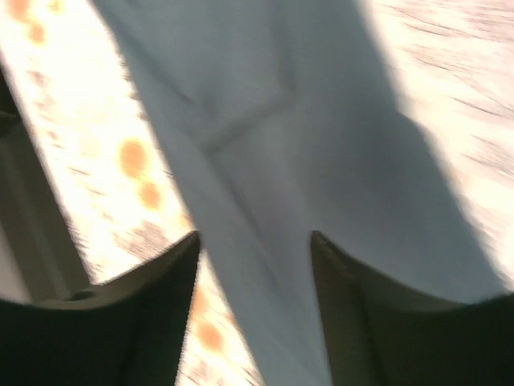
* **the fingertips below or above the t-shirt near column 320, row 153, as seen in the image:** below
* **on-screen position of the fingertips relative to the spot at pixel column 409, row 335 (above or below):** above
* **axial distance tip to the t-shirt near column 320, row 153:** 0.098 m
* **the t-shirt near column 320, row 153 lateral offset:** right by 0.049 m
